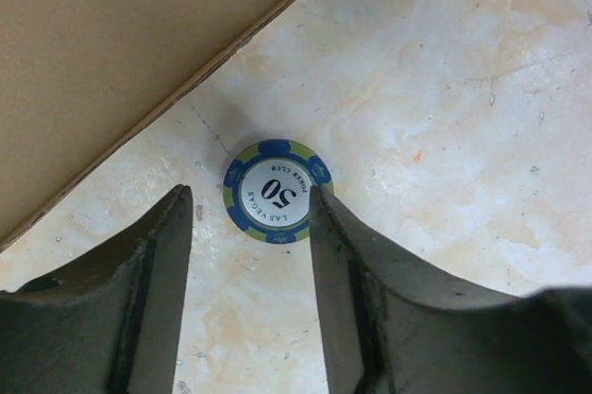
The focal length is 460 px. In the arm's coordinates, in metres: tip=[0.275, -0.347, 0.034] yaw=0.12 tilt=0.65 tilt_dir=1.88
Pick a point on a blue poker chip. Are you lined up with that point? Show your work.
Blue poker chip: at (274, 171)
Going straight down, the gripper lands at: (256, 181)
Offset right in the image ≈ 0.007 m
Offset up in the image ≈ 0.004 m
Image right, in the arm's axes = (cos(yaw), sin(yaw)) = (cos(0.12), sin(0.12)) = (0.993, 0.120)
Image up, in the arm's axes = (-sin(yaw), cos(yaw)) = (-0.120, 0.993)
Move = offset right × image right + offset up × image up = 0.007 × (0.993, 0.120) + 0.004 × (-0.120, 0.993) = (0.006, 0.005) m
Target = tip + move = (0.275, -0.347) + (0.006, 0.005) = (0.281, -0.342) m
Length of the move = √(0.006² + 0.005²) = 0.008 m
Lined up (within 0.02 m)? 0.008 < 0.02, so yes
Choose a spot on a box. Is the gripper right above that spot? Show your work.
Box: at (18, 12)
Going straight down, the gripper lands at: (256, 181)
Offset right in the image ≈ -0.082 m
Offset up in the image ≈ 0.059 m
Image right, in the arm's axes = (cos(yaw), sin(yaw)) = (cos(0.12), sin(0.12)) = (0.993, 0.120)
Image up, in the arm's axes = (-sin(yaw), cos(yaw)) = (-0.120, 0.993)
Move = offset right × image right + offset up × image up = -0.082 × (0.993, 0.120) + 0.059 × (-0.120, 0.993) = (-0.089, 0.049) m
Target = tip + move = (0.275, -0.347) + (-0.089, 0.049) = (0.186, -0.298) m
Length of the move = √((-0.089)² + 0.049²) = 0.102 m
Lined up (within 0.02 m)? 0.102 ≥ 0.02, so no
